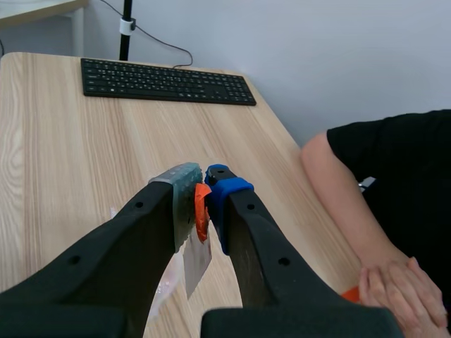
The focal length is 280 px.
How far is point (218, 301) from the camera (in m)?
0.374
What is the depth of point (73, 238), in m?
0.364
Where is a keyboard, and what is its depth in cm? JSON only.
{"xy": [165, 80], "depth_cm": 65.5}
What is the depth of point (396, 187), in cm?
51.6
